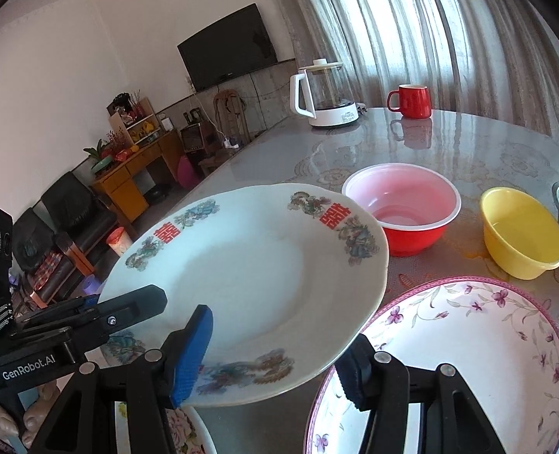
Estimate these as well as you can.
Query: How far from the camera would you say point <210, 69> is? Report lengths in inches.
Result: 73
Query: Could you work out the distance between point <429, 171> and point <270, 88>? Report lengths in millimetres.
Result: 2018
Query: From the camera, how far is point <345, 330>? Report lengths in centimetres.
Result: 9
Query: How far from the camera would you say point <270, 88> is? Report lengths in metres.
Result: 1.83
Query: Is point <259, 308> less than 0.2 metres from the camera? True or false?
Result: true
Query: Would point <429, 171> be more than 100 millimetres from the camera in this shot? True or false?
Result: true
